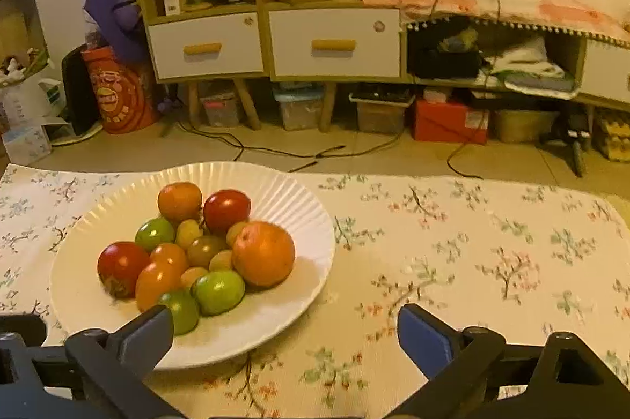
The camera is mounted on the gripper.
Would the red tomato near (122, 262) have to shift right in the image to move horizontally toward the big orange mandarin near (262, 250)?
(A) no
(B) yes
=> B
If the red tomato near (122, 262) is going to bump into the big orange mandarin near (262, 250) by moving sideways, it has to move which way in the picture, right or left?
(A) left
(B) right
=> B
